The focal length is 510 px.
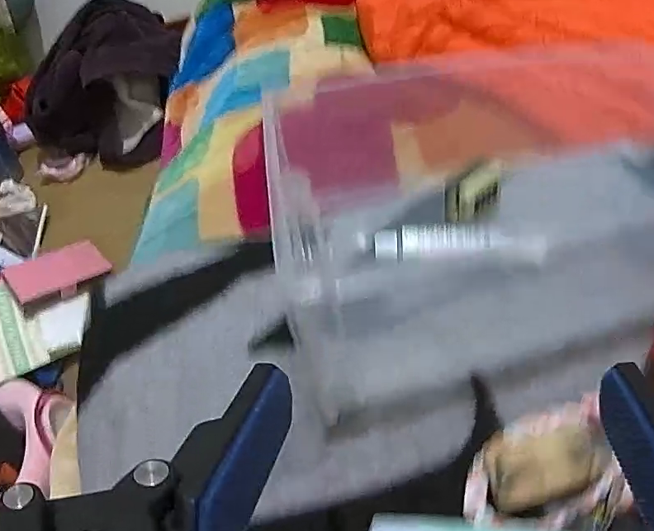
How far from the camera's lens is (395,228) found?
284mm

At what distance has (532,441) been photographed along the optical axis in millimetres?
163

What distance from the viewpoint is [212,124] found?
1.889 feet

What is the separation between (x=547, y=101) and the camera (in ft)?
0.950

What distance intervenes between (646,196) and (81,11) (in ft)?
3.395

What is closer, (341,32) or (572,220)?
(572,220)

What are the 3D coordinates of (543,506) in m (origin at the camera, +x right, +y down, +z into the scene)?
(0.073, 0.089, 0.157)

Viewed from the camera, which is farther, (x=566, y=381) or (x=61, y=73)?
(x=61, y=73)

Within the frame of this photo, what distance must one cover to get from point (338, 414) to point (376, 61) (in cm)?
51.0

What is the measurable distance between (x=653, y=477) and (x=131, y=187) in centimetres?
84.9

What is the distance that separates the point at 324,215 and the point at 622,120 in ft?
0.721

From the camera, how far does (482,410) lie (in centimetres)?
19.6

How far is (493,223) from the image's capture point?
0.275m

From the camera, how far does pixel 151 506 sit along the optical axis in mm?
74

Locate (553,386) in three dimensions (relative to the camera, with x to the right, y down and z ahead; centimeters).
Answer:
(9.4, 5.3, 19.5)

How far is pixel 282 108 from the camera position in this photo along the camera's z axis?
27.4 centimetres

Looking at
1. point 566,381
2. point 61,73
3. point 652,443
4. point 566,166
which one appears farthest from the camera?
point 61,73

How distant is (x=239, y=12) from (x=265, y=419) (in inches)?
29.07

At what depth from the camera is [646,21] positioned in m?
0.459

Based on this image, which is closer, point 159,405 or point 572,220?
point 159,405

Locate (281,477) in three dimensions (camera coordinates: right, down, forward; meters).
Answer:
(-0.021, 0.083, 0.189)

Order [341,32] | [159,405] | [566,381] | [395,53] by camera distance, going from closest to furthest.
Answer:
[566,381], [159,405], [395,53], [341,32]

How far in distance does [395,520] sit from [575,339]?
0.375 ft
